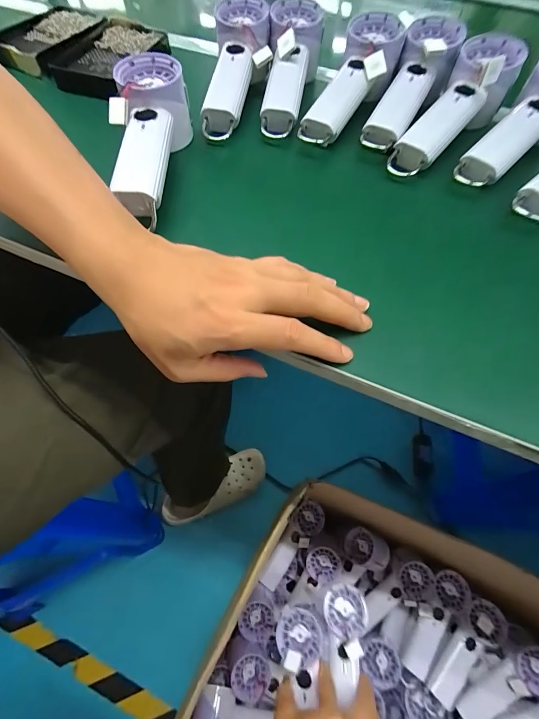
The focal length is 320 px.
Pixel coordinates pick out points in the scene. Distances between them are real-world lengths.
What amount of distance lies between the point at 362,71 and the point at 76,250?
35.4 centimetres

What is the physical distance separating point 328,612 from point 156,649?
20.26 inches

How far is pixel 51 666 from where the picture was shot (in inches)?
27.93

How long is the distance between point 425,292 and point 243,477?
0.638 meters

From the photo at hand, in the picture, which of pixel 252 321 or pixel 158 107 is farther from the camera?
pixel 158 107

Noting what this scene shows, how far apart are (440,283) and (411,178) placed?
6.19 inches

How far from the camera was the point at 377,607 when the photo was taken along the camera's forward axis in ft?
1.934

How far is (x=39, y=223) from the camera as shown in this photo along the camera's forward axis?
0.701ft

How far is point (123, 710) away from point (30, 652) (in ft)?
0.804

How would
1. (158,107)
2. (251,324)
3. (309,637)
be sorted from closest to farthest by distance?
(251,324), (158,107), (309,637)

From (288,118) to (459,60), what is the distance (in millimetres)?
185

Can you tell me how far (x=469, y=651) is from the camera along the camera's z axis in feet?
1.856

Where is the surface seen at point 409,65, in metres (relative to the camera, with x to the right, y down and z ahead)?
(0.149, -0.314, 0.342)

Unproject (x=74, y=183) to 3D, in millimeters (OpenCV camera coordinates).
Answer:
(-134, -120, 219)

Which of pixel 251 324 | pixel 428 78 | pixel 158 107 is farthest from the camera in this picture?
pixel 428 78

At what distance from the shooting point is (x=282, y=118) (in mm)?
344

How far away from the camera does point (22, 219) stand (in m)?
0.219

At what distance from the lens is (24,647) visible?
719 mm

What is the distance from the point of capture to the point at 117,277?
0.206 m

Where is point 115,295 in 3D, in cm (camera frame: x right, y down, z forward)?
(-10.1, -4.2, 20.9)

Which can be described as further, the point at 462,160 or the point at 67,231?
the point at 462,160

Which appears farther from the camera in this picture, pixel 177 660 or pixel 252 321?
pixel 177 660

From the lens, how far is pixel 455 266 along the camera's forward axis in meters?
0.398
